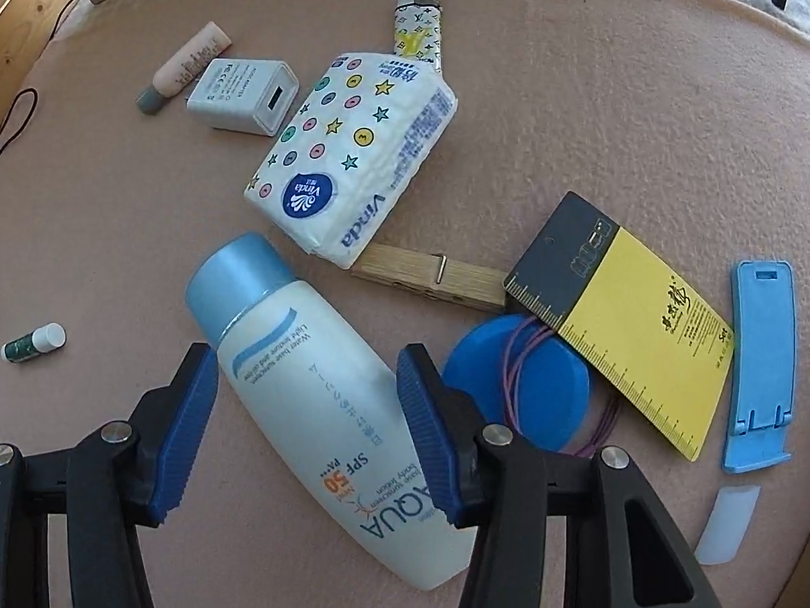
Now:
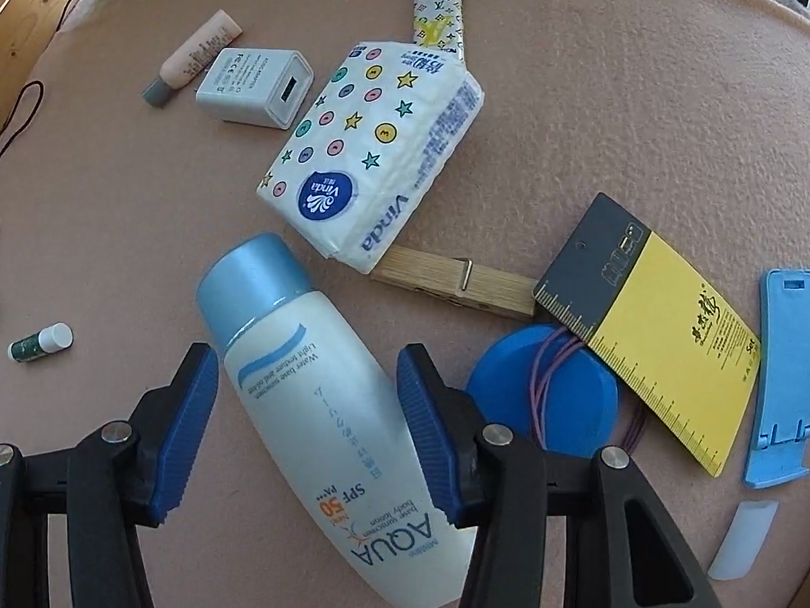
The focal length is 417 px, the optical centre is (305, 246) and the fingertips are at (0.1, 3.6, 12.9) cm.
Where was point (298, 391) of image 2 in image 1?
[293, 369]
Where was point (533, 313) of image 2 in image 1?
[505, 304]
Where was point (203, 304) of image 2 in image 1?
[192, 301]
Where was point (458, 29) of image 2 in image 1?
[436, 40]
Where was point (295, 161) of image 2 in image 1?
[280, 164]
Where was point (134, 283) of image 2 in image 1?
[128, 284]
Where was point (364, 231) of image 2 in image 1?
[343, 228]
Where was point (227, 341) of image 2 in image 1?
[220, 333]
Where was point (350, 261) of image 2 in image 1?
[331, 257]
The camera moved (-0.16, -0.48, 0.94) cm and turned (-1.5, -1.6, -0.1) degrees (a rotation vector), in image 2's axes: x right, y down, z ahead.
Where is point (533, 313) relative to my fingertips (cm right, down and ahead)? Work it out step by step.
Same point in image 1: (505, 304)
Lens distortion: too large to triangulate
Estimated depth ≈ 11.1 cm
Right of the camera ≈ 6.9 cm
Down from the camera ≈ 2.0 cm
From the fingertips = (right, down, depth) - fingertips = (6.9, 2.0, 11.1) - (0.1, 3.6, 12.9) = (6.8, -1.6, -1.8) cm
Between the fingers? no
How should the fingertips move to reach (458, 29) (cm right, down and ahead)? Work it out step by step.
Same point in image 1: (436, 40)
Lens distortion: too large to triangulate
Estimated depth ≈ 15.2 cm
Right of the camera ≈ 6.5 cm
Down from the camera ≈ -9.3 cm
From the fingertips = (right, down, depth) - fingertips = (6.5, -9.3, 15.2) - (0.1, 3.6, 12.9) = (6.4, -12.9, 2.3) cm
Between the fingers? no
